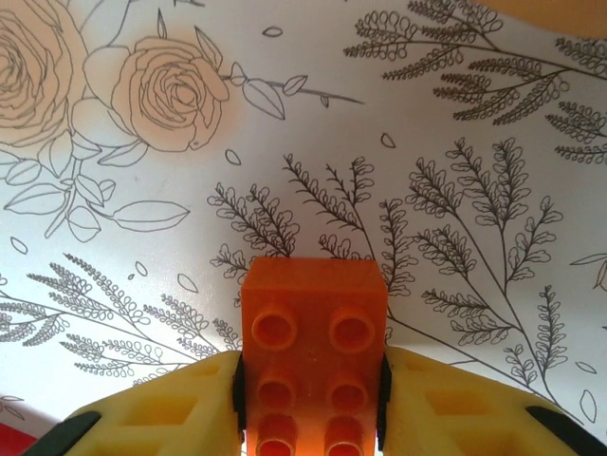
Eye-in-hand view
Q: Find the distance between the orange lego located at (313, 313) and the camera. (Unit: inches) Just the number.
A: 3.2
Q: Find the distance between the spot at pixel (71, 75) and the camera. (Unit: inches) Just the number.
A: 3.5
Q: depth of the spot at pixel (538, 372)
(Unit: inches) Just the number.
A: 4.0
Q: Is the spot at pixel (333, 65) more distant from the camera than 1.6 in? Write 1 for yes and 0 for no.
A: 1
